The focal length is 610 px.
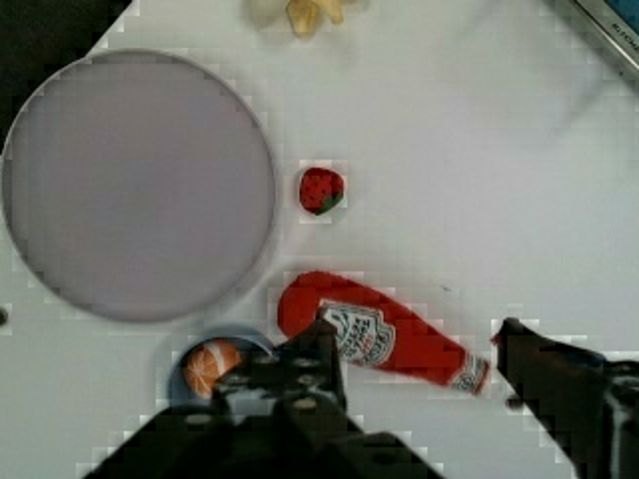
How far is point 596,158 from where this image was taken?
600 mm

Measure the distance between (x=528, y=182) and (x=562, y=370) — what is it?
47.8 centimetres

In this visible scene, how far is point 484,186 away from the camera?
59.3 cm

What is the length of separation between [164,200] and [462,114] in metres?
0.29

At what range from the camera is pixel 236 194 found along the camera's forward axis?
0.56 meters

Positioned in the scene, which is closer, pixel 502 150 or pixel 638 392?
pixel 638 392

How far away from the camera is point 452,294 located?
590mm

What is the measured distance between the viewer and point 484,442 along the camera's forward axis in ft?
1.93

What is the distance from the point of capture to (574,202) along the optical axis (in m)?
0.60

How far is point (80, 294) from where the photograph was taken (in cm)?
54.6

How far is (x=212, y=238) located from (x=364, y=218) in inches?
5.63

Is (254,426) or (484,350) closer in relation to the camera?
(254,426)

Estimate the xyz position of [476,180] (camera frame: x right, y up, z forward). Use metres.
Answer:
(0.149, 0.056, 0.593)

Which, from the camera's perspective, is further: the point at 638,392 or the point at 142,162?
the point at 142,162

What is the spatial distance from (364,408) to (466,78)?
0.33 metres

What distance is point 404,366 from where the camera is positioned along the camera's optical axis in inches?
21.66

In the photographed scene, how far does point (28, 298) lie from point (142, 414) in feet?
0.49

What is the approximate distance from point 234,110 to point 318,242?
14.5cm

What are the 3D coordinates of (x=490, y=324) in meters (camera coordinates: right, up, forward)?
(0.162, -0.080, 0.591)

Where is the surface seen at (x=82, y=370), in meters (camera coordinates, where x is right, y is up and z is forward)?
(-0.219, -0.121, 0.566)

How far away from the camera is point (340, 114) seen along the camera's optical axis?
58.3cm
